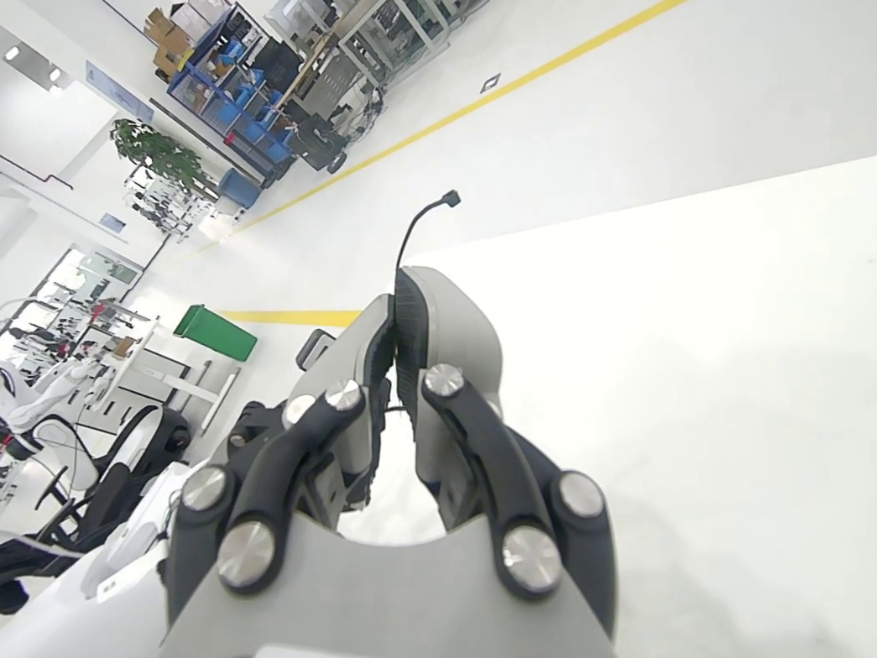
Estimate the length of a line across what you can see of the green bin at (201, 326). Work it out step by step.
Actual size: about 49.3 cm
Opposite edges: (184, 317), (249, 353)
Apparent size = sqrt((249 - 184)^2 + (353 - 317)^2) = 74 px
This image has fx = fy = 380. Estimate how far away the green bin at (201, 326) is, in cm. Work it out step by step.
Distance = focal length * actual size / apparent size = 380 * 49.3 / 74 = 253.2 cm
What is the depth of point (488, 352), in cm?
10.0
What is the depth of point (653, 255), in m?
0.343
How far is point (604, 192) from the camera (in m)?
1.292
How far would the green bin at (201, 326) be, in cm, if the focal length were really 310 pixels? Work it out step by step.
Distance = focal length * actual size / apparent size = 310 * 49.3 / 74 = 206.5 cm
